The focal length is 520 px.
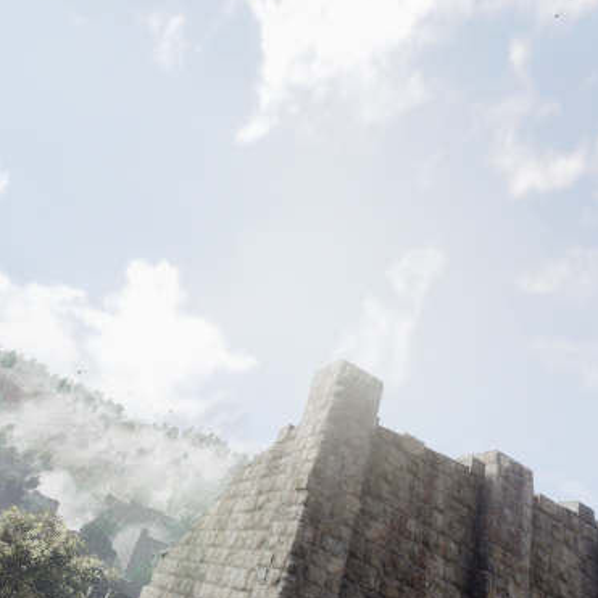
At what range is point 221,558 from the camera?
549 inches

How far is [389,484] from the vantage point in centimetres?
1269

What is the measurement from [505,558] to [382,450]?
12.6 feet

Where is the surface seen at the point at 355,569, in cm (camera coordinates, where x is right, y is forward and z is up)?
(117, 1140, -598)

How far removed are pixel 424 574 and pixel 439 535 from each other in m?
1.00

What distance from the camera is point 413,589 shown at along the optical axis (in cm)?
1189

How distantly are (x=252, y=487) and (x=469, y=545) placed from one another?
576 centimetres

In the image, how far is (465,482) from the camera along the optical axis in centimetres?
1378

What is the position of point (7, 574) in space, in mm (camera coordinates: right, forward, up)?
(-12186, 19950, -11524)

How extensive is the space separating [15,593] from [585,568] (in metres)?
20.8

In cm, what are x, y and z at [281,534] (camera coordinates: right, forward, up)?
(-45, 1115, -516)

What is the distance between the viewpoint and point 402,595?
38.4 ft

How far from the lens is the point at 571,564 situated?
47.3 ft

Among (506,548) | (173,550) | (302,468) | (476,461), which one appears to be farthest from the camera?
(173,550)

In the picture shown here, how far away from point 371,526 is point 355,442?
1916mm

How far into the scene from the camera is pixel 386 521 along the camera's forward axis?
1224 cm

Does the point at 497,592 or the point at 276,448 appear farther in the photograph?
the point at 276,448

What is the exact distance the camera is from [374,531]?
12003 millimetres

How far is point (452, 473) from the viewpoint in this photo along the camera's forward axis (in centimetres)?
1371

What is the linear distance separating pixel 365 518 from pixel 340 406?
2565 millimetres

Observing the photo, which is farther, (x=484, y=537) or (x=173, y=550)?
(x=173, y=550)

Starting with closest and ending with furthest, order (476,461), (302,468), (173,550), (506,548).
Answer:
1. (302,468)
2. (506,548)
3. (476,461)
4. (173,550)

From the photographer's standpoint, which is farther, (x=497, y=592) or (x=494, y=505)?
(x=494, y=505)
